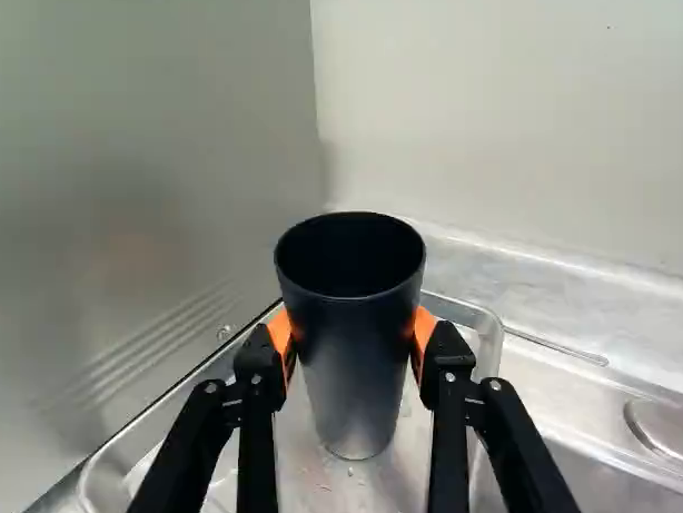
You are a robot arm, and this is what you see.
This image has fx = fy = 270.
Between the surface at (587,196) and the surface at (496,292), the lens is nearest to the surface at (587,196).
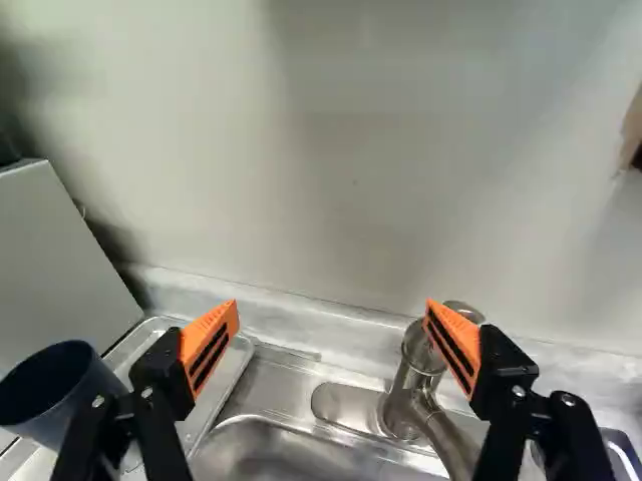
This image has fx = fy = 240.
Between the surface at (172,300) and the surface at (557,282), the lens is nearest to the surface at (557,282).
